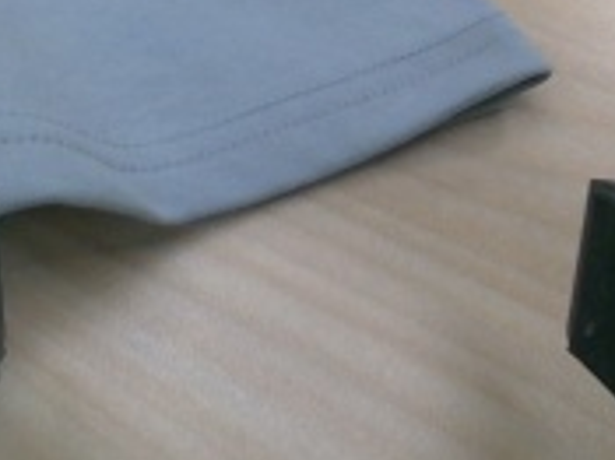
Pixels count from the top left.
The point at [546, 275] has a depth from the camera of 5 inches.
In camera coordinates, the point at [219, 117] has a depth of 6 inches.
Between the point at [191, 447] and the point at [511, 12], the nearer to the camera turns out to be the point at [191, 447].
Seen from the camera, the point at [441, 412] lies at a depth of 5 inches.
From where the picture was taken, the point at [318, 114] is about 6 inches away.
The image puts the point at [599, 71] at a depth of 6 inches.
